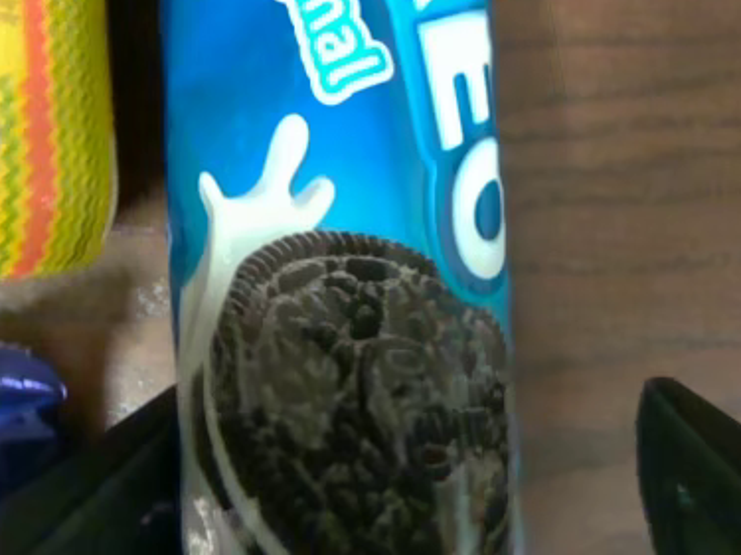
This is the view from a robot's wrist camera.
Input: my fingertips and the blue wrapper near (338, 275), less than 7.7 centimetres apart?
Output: Yes.
